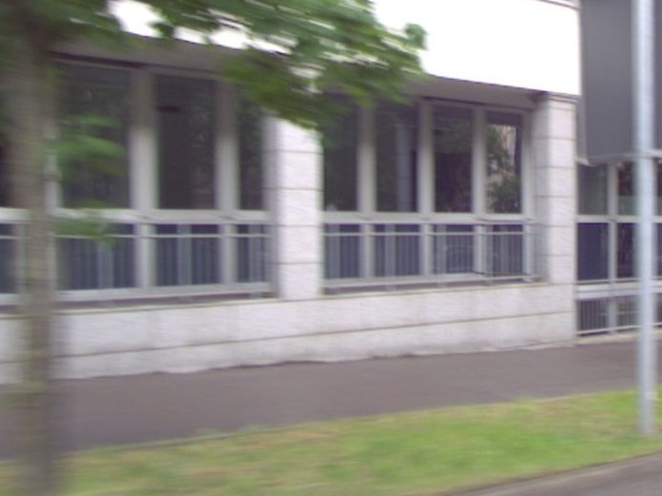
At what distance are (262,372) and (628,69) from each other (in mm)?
5505

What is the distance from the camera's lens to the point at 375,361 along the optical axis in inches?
493

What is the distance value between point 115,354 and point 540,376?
4.98 metres

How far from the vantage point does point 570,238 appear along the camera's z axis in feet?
59.8

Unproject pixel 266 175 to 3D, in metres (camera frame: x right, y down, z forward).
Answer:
(-0.79, -0.91, 12.58)

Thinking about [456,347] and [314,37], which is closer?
[314,37]

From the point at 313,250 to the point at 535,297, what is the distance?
426 cm

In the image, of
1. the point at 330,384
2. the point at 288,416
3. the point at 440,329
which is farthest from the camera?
the point at 440,329

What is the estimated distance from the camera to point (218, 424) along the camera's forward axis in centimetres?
841

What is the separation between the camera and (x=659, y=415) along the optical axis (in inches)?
331

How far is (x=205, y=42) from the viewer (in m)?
6.53

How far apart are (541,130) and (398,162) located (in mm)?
5743

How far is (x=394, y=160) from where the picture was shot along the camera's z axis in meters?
20.5

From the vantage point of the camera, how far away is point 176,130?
17.8 m

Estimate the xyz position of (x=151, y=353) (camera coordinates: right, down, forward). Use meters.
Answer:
(-2.04, 1.19, 11.39)

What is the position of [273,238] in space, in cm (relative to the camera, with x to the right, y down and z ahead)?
(-71, -13, 1250)

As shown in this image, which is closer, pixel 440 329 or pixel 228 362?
pixel 228 362

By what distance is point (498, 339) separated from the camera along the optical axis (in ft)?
47.2

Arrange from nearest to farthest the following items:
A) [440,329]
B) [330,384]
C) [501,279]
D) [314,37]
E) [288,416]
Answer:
[314,37] → [288,416] → [330,384] → [440,329] → [501,279]

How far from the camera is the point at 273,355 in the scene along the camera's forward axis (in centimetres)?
1225

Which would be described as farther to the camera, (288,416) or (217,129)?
(217,129)

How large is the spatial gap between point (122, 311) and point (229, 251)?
1.49 meters

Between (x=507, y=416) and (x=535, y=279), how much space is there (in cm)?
684
